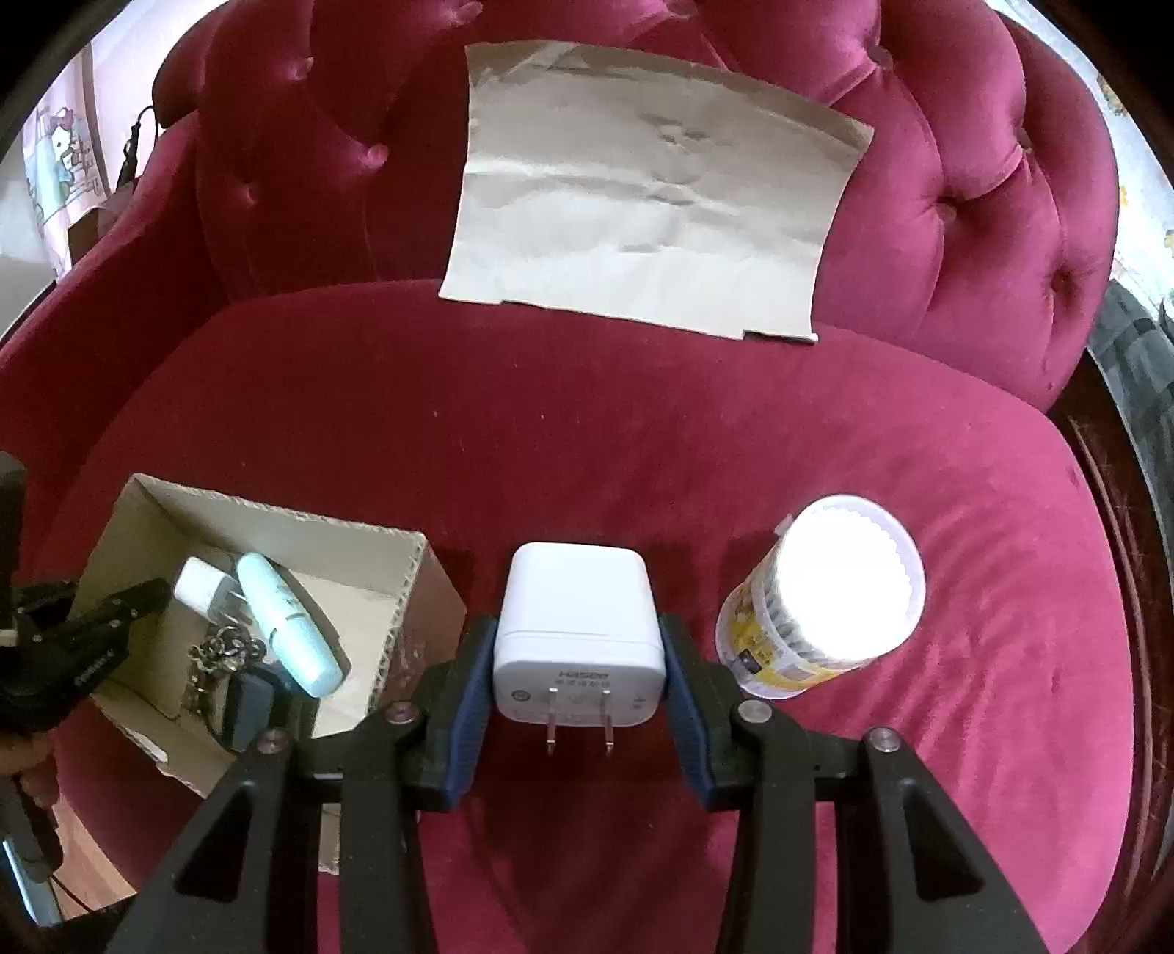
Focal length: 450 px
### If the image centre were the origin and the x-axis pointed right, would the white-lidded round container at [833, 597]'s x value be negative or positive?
positive

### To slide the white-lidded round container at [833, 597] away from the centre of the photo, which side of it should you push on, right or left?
left

